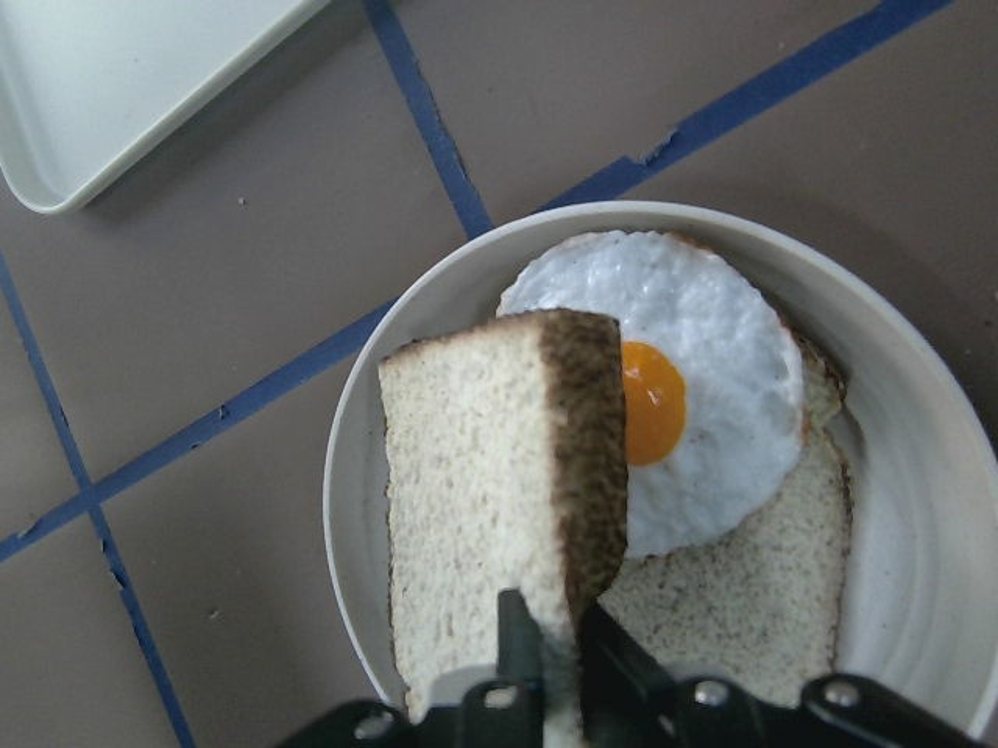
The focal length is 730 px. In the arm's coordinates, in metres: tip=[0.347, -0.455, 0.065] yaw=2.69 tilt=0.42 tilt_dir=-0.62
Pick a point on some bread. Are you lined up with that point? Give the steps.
Bread: pixel (485, 532)
Spot straight below the gripper: (621, 563)
Gap right in the picture: about -0.013 m
Gap up in the picture: about 0.024 m
Picture right, in the arm's axes = (cos(yaw), sin(yaw)) = (cos(2.69), sin(2.69)) = (-0.900, 0.436)
Picture up, in the arm's axes = (-sin(yaw), cos(yaw)) = (-0.436, -0.900)
Move = gap right * picture right + gap up * picture up = -0.013 * (-0.900, 0.436) + 0.024 * (-0.436, -0.900) = (0.001, -0.027) m
Goal = tip + move = (0.347, -0.455) + (0.001, -0.027) = (0.348, -0.482) m
Length of the move = sqrt(0.001^2 + (-0.027)^2) = 0.027 m
Lined up (within 0.02 m)? 0.027 >= 0.02, so no
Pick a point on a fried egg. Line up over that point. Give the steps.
Fried egg: pixel (688, 374)
Spot straight below the gripper: (621, 563)
Gap right in the picture: about 0.021 m
Gap up in the picture: about 0.055 m
Picture right, in the arm's axes = (cos(yaw), sin(yaw)) = (cos(2.69), sin(2.69)) = (-0.900, 0.436)
Picture up, in the arm's axes = (-sin(yaw), cos(yaw)) = (-0.436, -0.900)
Move = gap right * picture right + gap up * picture up = 0.021 * (-0.900, 0.436) + 0.055 * (-0.436, -0.900) = (-0.043, -0.040) m
Goal = tip + move = (0.347, -0.455) + (-0.043, -0.040) = (0.304, -0.495) m
Length of the move = sqrt((-0.043)^2 + (-0.040)^2) = 0.059 m
Lined up to begin with (within 0.02 m)? 0.059 >= 0.02, so no
